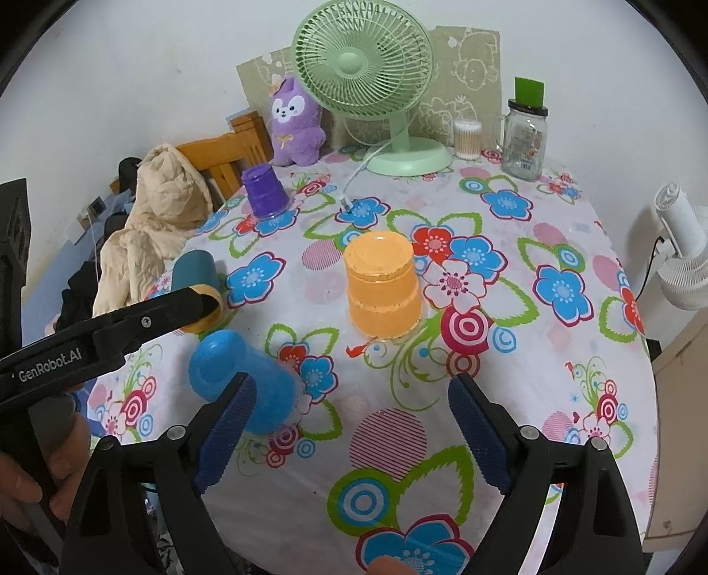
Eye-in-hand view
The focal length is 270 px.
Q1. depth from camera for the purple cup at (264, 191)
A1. 38.6 cm

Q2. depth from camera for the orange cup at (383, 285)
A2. 19.4 cm

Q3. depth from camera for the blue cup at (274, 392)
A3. 17.9 cm

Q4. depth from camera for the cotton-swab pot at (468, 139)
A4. 41.3 cm

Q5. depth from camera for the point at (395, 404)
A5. 20.6 cm

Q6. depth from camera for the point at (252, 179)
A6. 36.7 cm

